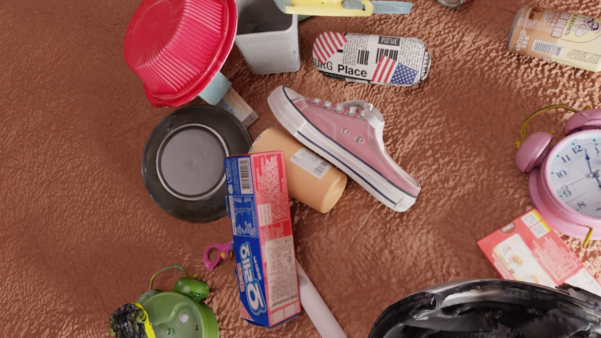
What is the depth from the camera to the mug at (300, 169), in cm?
58.0
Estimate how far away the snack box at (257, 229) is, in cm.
52.8
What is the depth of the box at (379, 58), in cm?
59.1
